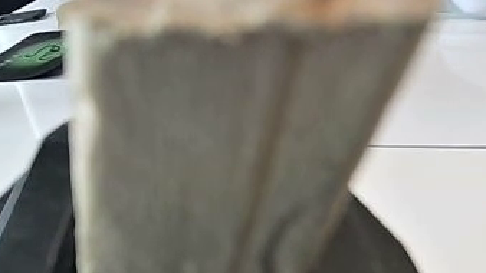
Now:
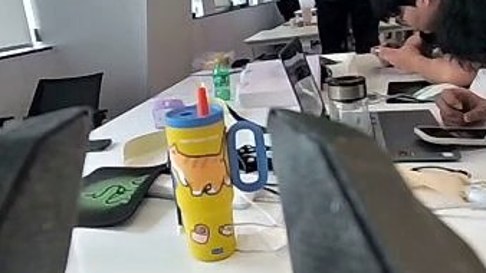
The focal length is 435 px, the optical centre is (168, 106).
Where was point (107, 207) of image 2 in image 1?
[40, 63]
